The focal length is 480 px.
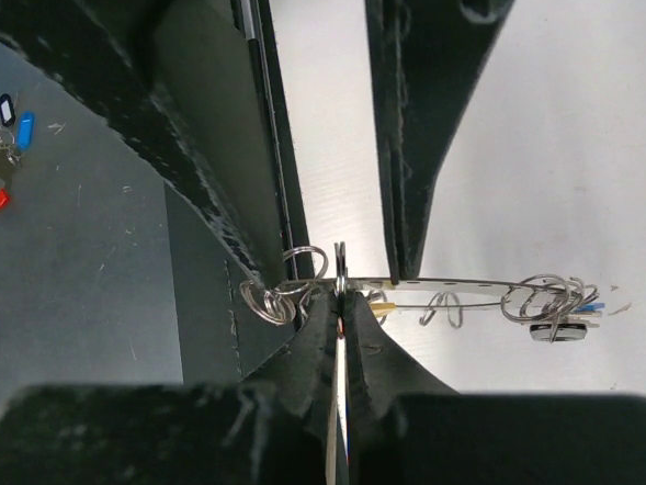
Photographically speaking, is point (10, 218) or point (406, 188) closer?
point (406, 188)

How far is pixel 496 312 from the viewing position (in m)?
0.366

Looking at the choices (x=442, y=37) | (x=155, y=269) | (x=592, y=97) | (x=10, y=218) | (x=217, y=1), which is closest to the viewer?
(x=442, y=37)

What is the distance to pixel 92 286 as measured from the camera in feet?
1.762

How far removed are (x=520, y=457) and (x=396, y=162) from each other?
66mm

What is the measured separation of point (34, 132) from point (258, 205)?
59.9 centimetres

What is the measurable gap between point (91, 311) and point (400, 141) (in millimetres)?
533

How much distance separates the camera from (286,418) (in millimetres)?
42

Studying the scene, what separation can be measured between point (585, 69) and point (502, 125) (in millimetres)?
74

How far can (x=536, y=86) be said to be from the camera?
1.221ft

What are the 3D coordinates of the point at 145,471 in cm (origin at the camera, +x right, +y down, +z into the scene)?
(-1.1, 1.5, 3.0)

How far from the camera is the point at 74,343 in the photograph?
1.769 ft

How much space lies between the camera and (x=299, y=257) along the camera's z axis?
43.6cm

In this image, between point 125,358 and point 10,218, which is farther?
point 10,218

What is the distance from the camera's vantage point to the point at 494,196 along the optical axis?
0.376m

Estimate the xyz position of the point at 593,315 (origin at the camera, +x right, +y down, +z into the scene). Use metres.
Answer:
(0.200, 0.054, 0.337)

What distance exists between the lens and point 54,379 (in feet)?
1.790

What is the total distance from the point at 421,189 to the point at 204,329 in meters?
0.412

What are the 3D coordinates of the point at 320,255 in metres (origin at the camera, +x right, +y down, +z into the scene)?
(-0.001, 0.011, 0.427)

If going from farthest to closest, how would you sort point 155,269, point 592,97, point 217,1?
point 155,269 > point 592,97 > point 217,1

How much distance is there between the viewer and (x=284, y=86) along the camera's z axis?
465 millimetres

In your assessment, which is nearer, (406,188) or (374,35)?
(374,35)

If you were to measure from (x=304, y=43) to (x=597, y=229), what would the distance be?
31.3 centimetres
